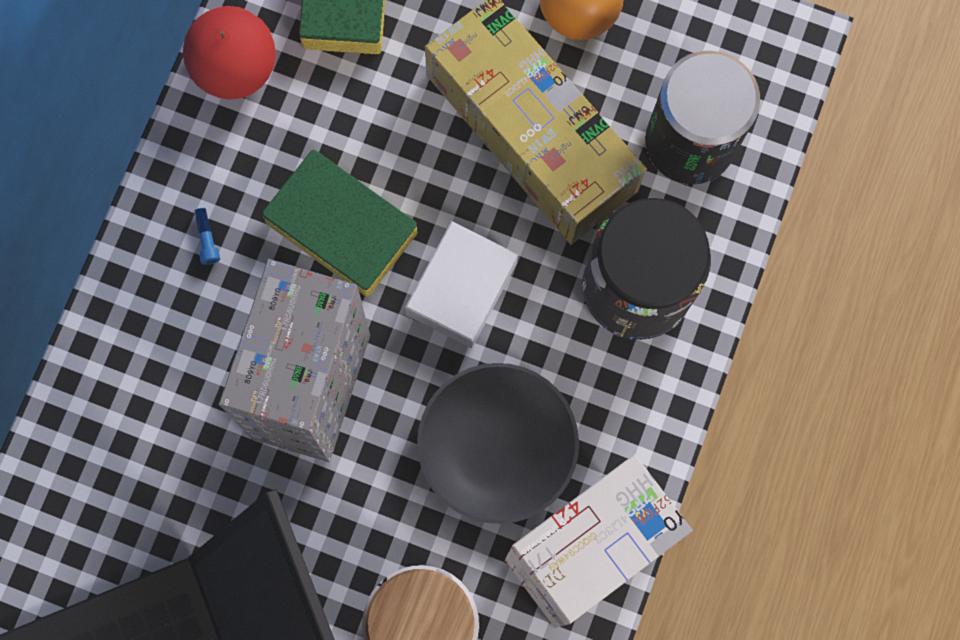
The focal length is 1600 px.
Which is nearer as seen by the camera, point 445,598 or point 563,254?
point 445,598

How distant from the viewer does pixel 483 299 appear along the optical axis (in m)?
1.233

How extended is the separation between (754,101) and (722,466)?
2.665 feet

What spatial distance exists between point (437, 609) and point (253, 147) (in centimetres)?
42.4

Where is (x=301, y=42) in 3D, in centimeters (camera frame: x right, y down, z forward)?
(-14.4, -22.5, 129.4)

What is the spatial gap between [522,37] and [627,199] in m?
0.154

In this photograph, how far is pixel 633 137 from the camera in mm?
1295

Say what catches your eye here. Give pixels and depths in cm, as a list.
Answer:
- block (461, 284): 123.5 cm
- bowl (498, 443): 123.8 cm

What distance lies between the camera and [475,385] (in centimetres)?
123.7

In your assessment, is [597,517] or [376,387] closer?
[597,517]

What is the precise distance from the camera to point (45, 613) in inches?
47.63

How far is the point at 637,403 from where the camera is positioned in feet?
4.101

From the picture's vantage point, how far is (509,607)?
1.216m

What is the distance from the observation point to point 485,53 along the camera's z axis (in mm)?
1240

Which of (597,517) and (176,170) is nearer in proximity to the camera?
(597,517)

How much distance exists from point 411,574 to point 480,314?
0.235 meters

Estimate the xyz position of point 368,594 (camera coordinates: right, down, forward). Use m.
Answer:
(-0.085, 0.209, 1.216)

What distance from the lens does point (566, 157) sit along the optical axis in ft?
4.013
